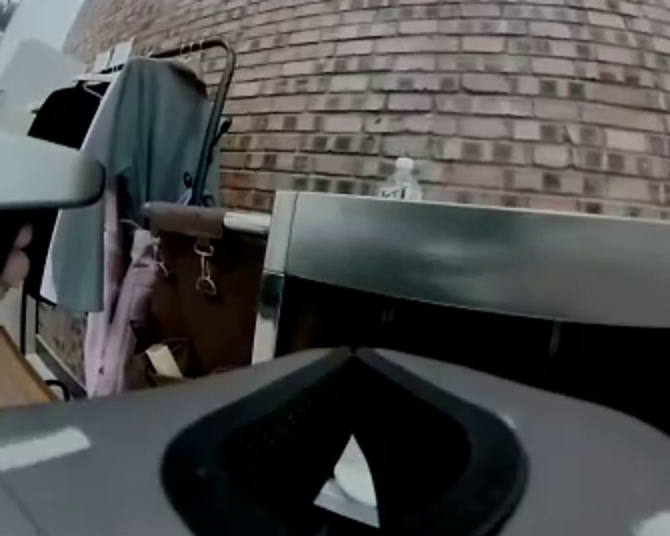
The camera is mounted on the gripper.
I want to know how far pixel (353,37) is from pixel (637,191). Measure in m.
Approximately 0.876 meters.
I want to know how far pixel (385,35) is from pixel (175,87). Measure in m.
Approximately 0.596 meters.
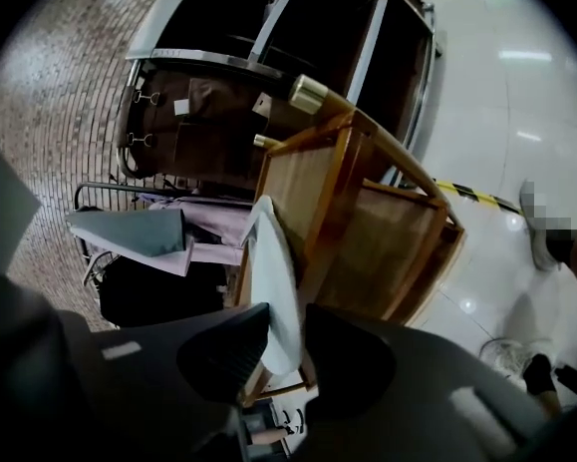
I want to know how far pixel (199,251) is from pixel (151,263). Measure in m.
Approximately 0.185 meters.
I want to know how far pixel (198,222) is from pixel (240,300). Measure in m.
Approximately 0.283 meters.
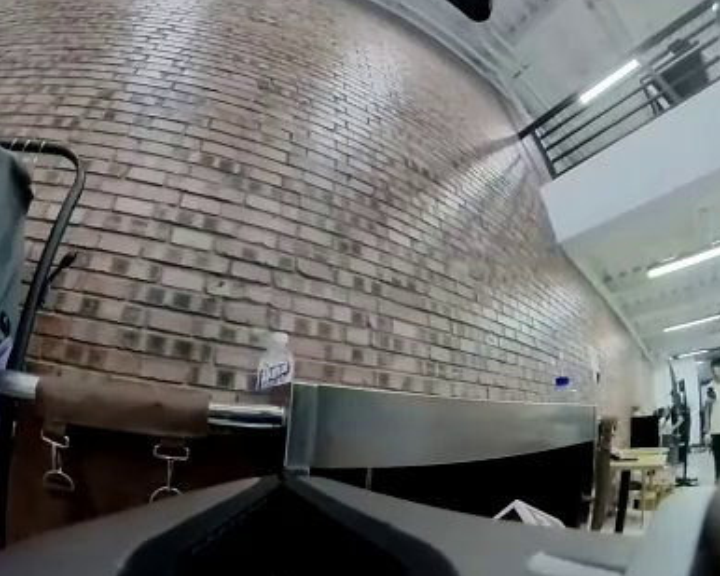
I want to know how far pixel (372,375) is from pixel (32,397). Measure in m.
Approximately 0.822 meters.
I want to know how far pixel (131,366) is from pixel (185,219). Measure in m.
Approximately 0.433 meters.
